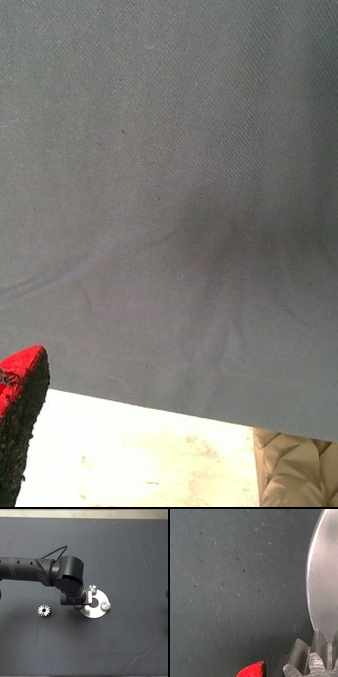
**Which of the two, the spot at pixel [327, 590] or the spot at pixel [230, 670], is further from the camera? Answer in a sentence.**
Comparing how far the spot at pixel [327, 590] and the spot at pixel [230, 670] are from the camera, the farther is the spot at pixel [230, 670].

**Camera distance of the spot at pixel [265, 606]? [millimeters] Roughly is fine. Answer in a sentence.**
From the look of it, the spot at pixel [265, 606] is 135 mm from the camera.

**How far off is the spot at pixel [240, 625] from whoever took this picture? [millimeters] Roughly is fine. Answer in a sentence.**
The range from the camera to the spot at pixel [240, 625] is 140 mm.

**Give the depth of the spot at pixel [291, 575] relative to the camera. [millimeters] Roughly is fine. Answer in a sentence.**
The distance from the camera to the spot at pixel [291, 575] is 130 mm.

